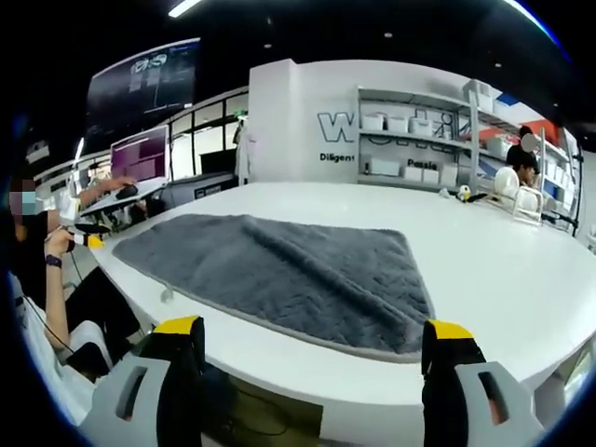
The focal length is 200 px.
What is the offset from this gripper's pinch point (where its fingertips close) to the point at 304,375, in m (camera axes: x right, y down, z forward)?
(-0.016, 0.070, 0.012)

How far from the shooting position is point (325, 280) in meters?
0.26

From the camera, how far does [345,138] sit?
263.8 centimetres

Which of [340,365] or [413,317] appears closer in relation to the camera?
[340,365]

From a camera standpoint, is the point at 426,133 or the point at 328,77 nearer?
the point at 426,133

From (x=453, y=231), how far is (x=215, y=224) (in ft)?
2.13

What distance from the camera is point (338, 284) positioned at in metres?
0.25

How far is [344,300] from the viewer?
227 mm

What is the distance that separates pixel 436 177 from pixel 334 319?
2.67 meters

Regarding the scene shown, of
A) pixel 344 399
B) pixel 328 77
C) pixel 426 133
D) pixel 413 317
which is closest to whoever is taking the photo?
pixel 344 399

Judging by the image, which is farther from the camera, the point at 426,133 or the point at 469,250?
the point at 426,133

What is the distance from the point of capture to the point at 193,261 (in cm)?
31.1

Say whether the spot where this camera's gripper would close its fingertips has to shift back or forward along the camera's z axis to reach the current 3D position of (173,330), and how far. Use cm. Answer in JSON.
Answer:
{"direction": "back", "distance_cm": 5.3}

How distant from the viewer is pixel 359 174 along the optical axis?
234.4 centimetres

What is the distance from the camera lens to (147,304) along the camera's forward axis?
0.20 metres

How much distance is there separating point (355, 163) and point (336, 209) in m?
2.38

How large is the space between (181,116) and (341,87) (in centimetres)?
413.5

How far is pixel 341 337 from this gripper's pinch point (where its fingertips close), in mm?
75

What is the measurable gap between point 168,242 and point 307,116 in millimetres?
2900

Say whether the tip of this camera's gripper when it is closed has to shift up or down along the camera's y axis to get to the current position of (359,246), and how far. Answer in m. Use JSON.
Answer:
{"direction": "up", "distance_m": 0.030}

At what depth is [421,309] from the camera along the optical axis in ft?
0.66

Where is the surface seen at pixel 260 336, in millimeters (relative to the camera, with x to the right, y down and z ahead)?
(-52, 109, 182)

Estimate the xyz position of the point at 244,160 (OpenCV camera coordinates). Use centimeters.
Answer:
(-96.5, -106.6, 268.2)

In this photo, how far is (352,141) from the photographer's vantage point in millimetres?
2626

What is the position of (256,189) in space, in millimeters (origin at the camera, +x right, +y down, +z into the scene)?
(-306, -248, 1095)

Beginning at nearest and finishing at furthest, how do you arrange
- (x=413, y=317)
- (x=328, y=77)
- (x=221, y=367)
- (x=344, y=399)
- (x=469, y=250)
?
(x=344, y=399), (x=221, y=367), (x=413, y=317), (x=469, y=250), (x=328, y=77)

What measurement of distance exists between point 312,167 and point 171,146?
416.3 cm
